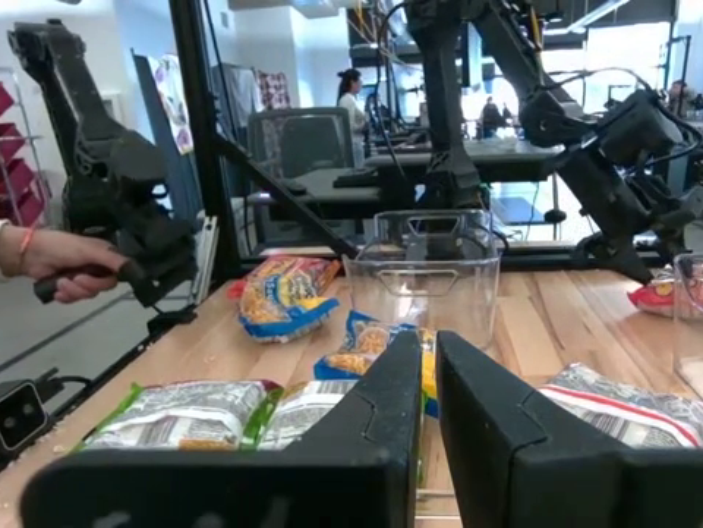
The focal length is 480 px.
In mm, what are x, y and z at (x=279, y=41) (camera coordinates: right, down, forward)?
(-665, -2068, 4489)

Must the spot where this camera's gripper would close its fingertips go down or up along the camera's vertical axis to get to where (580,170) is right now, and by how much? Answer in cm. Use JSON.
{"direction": "up", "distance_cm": 13.2}

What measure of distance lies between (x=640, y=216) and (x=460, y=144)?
27.0 centimetres

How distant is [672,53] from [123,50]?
4754mm

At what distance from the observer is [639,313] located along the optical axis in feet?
1.863

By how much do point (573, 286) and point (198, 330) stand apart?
524 millimetres

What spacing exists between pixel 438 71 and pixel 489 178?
0.473 meters

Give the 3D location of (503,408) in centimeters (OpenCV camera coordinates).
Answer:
(2.2, 2.1, 6.8)

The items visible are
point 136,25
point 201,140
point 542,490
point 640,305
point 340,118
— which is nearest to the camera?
point 542,490

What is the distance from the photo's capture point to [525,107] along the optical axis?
0.577 meters

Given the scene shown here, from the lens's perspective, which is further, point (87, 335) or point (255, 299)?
point (87, 335)

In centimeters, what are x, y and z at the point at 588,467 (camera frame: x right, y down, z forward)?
(2.3, 1.9, 4.3)

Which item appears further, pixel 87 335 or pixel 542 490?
pixel 87 335

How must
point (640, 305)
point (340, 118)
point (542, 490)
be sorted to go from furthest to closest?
point (340, 118) > point (640, 305) > point (542, 490)

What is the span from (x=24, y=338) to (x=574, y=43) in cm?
493.7

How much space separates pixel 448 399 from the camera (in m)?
0.092

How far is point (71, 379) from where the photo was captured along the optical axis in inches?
19.64

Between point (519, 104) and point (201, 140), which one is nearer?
point (519, 104)

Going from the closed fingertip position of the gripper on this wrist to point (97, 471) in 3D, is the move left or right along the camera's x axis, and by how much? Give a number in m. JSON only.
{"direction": "left", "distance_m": 0.037}

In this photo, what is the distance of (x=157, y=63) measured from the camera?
3.959m

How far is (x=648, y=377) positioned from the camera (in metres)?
0.430

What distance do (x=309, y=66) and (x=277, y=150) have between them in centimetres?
262.4

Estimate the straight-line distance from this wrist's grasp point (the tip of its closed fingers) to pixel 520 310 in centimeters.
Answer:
53.7

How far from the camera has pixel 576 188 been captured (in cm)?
56.4

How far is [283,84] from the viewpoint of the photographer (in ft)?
14.859

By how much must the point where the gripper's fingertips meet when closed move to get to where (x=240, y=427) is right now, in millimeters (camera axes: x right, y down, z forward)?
(-103, 107, 265)

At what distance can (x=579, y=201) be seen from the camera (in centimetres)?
56.7
